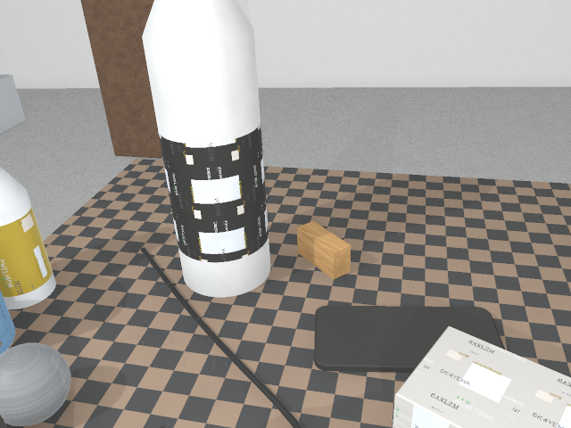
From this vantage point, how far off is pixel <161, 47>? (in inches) 15.6
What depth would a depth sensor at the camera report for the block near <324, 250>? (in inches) 20.3
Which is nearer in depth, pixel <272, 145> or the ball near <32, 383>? ball near <32, 383>
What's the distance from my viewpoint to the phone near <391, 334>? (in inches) 17.2
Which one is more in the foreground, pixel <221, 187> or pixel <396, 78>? pixel <221, 187>
